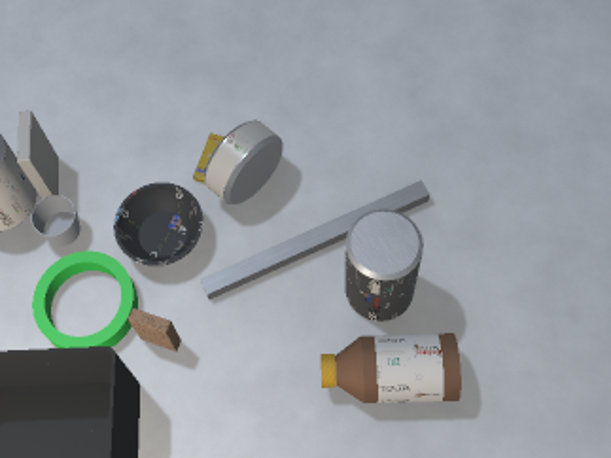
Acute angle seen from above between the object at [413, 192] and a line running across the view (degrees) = 25
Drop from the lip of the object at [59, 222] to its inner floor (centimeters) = 3.2
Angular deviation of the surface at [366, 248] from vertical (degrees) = 90
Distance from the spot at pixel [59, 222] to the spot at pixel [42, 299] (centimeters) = 9.1
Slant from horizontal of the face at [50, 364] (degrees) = 90
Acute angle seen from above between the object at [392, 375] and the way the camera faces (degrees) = 88
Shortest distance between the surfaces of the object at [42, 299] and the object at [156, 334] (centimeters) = 1.4
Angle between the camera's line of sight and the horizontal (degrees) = 67
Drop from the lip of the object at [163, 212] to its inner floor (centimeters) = 2.7
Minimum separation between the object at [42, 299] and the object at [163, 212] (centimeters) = 1.1
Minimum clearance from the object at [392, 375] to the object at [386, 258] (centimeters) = 2.3
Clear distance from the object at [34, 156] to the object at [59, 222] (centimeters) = 0.9
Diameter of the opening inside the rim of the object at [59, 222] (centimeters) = 4.3
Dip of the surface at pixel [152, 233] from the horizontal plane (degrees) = 0
